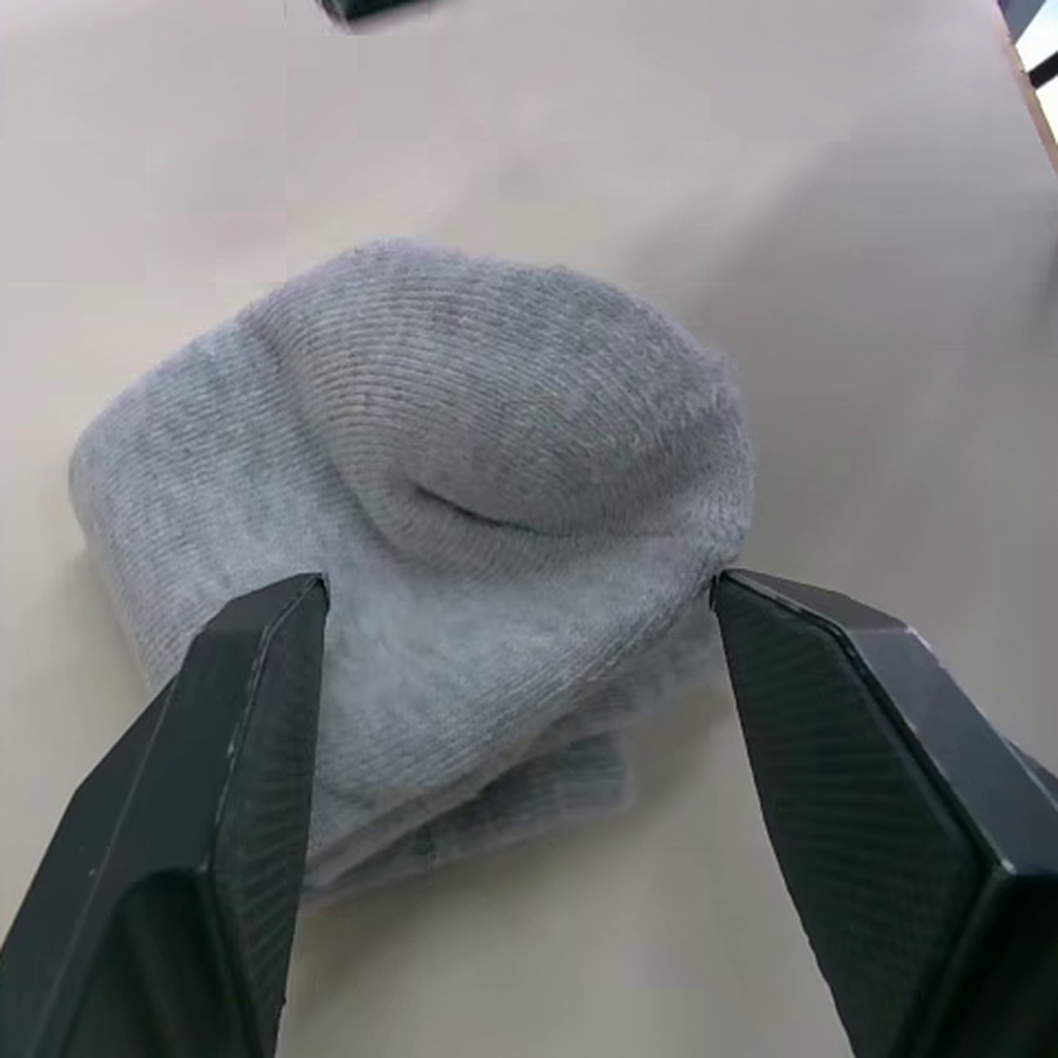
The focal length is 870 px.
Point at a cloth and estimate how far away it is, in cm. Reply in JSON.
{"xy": [503, 452], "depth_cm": 9.8}
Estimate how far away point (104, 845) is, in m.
0.060
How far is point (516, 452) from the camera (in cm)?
9.8
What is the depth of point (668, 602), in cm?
9.7
